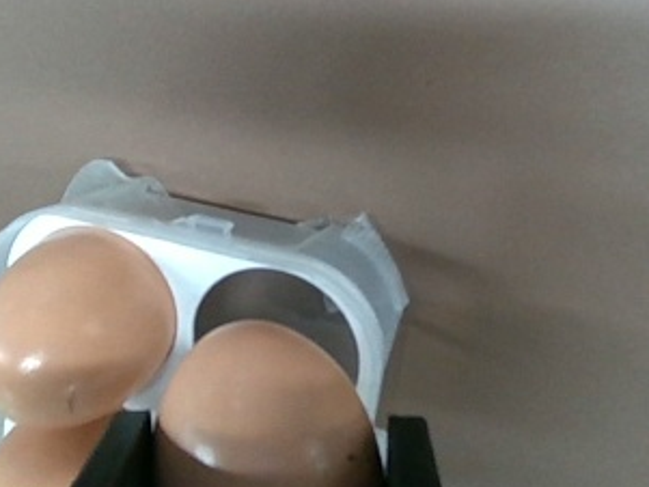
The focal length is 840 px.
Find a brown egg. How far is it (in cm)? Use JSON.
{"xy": [76, 322], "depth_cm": 18.1}
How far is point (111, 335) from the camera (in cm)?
18.4
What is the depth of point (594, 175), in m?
0.20
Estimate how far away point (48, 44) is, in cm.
22.8
